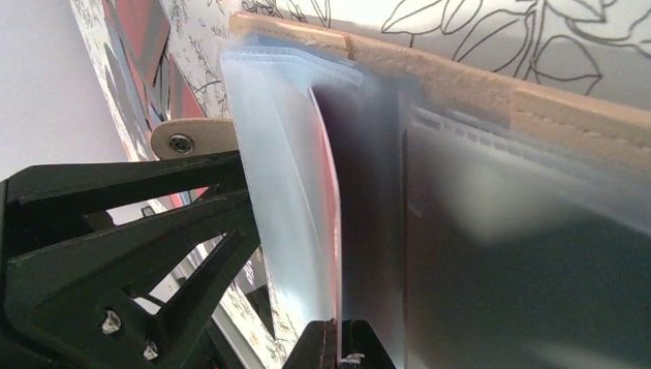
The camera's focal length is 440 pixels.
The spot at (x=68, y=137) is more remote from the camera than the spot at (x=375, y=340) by 53.2 cm.
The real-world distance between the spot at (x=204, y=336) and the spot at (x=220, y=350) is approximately 3.1 cm.
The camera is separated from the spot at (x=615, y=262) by 6.1 cm.
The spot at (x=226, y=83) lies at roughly 12.9 cm from the camera.
